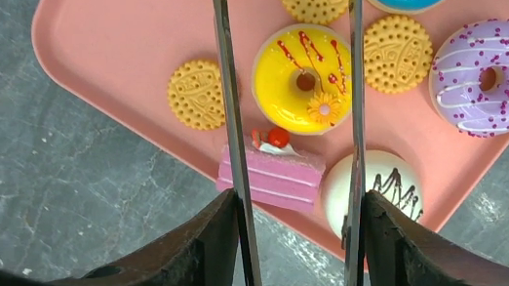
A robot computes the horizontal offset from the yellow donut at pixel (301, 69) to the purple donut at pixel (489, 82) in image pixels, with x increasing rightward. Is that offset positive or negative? Positive.
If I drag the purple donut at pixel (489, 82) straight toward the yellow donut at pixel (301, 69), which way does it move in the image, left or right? Left.
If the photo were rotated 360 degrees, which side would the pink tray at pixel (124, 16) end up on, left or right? Left.
